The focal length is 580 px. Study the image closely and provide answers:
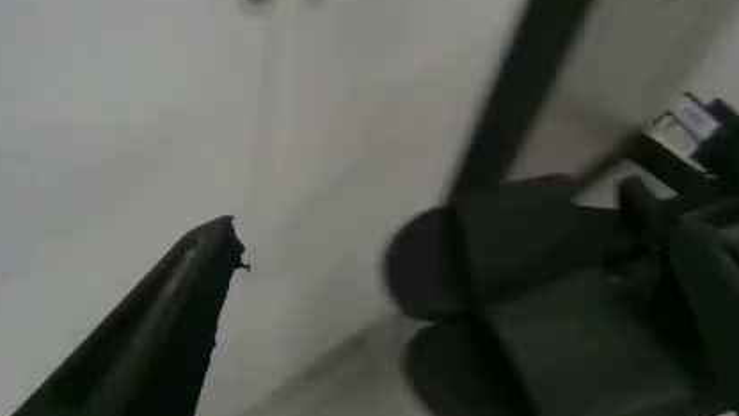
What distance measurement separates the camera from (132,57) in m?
0.18

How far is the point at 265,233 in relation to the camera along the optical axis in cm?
26.6

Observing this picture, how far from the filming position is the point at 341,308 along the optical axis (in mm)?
362

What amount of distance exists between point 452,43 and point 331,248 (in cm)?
12.4

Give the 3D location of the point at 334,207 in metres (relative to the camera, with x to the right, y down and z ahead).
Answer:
(-0.018, 0.000, 0.298)

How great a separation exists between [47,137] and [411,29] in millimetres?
163

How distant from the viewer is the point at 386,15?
0.26 metres

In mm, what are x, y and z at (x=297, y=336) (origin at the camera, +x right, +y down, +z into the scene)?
(-43, 76, 339)

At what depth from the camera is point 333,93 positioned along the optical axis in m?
0.26

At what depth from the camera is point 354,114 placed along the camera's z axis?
0.27 meters

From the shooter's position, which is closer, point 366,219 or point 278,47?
point 278,47

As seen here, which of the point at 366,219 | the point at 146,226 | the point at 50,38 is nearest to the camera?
the point at 50,38

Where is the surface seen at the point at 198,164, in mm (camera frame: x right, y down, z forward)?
(-62, -15, 218)

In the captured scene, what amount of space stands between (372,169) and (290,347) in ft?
0.39

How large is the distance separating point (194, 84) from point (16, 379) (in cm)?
11.8

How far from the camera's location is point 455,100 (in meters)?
0.34

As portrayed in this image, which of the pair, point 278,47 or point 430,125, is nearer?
point 278,47

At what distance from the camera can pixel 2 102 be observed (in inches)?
6.22

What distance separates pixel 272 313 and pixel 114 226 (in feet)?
0.39

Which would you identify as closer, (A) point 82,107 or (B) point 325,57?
(A) point 82,107

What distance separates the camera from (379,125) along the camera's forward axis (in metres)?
0.29

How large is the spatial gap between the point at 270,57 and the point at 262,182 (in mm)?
53

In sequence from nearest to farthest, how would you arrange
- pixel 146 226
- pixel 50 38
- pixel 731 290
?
pixel 731 290 → pixel 50 38 → pixel 146 226
